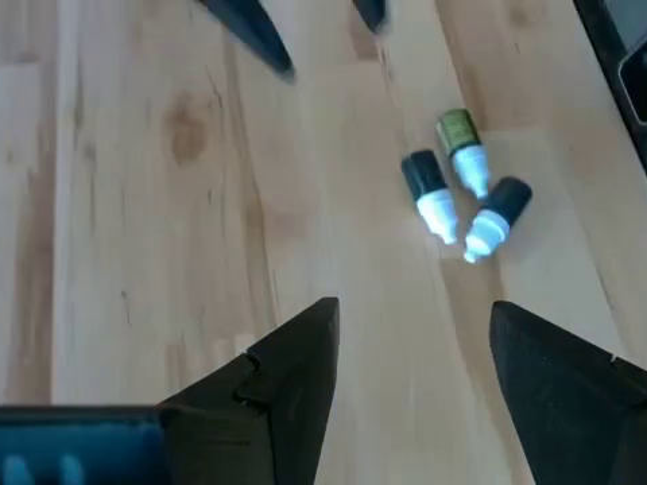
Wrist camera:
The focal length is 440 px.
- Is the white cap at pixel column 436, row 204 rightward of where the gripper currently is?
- Yes.
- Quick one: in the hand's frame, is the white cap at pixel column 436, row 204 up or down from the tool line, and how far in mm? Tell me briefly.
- 1 mm up in the wrist view.
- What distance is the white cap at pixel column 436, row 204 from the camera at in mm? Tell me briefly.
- Approximately 216 mm.
